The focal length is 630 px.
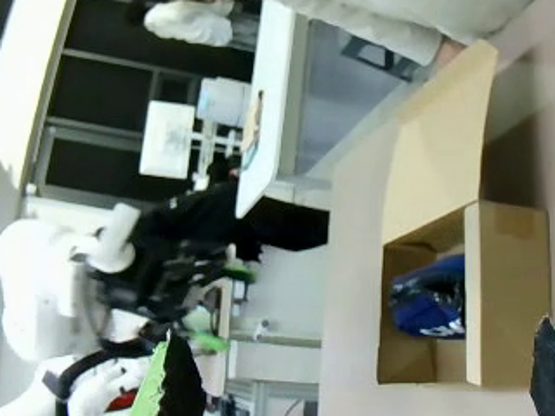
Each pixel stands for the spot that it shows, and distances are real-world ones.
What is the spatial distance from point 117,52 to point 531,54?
247.38 inches

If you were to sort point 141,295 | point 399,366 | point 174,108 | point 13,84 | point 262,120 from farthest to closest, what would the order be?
point 13,84, point 174,108, point 262,120, point 399,366, point 141,295

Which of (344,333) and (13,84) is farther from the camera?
(13,84)

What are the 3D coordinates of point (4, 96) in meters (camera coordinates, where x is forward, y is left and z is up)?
(5.885, 2.750, 1.058)

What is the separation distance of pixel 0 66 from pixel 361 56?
428.1 cm

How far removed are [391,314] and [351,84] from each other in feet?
10.824

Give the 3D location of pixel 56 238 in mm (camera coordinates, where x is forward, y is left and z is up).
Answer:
(758, 275, -40)

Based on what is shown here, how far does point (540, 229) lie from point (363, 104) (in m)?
3.199

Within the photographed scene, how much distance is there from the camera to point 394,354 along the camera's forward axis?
0.788m

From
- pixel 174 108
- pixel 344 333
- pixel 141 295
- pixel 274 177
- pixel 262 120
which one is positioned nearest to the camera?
pixel 141 295

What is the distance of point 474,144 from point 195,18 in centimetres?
521.7

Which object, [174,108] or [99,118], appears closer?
[174,108]

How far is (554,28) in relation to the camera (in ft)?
2.069

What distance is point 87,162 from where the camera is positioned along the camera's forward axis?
6.231m

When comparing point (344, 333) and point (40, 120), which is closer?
point (344, 333)

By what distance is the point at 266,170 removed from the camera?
2020 mm

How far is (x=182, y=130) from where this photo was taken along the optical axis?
510.8 cm

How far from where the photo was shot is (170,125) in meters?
5.094

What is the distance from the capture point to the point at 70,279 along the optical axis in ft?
2.272

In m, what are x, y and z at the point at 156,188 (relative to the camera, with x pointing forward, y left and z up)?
(6.350, 1.222, 0.190)

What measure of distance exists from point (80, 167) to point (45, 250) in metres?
5.733

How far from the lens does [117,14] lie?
21.308 ft

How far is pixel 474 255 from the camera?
58.6cm
